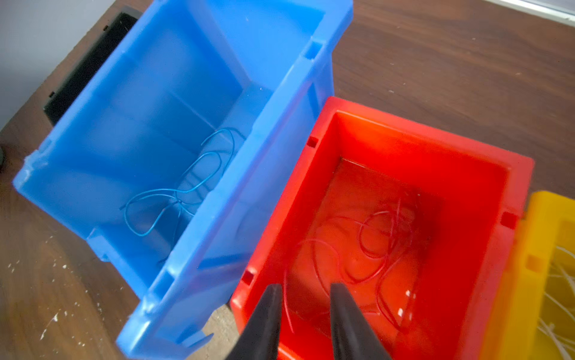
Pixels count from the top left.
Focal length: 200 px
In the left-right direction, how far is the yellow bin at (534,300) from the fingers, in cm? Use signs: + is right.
10.9

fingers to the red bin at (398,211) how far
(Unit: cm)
12.7

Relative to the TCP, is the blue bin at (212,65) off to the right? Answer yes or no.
No

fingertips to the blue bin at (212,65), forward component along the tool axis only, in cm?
17.7

